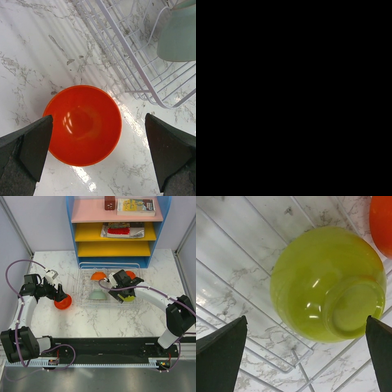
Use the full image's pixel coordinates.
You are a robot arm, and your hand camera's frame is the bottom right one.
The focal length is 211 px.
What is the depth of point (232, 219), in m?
0.183
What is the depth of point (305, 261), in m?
0.163
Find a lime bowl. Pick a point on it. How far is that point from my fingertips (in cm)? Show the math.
Where the fingertips would meet: at (305, 323), depth ≈ 14.9 cm
Lime bowl: at (328, 285), depth ≈ 15.4 cm
Forward = object depth - fingertip depth = 15.4 - 14.9 = 0.5 cm
Right of the fingertips ≈ 1.7 cm
Down from the fingertips ≈ -2.7 cm
Total distance = sqrt(forward^2 + right^2 + down^2) = sqrt(0.5^2 + 1.7^2 + (-2.7)^2) = 3.2 cm
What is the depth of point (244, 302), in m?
0.217
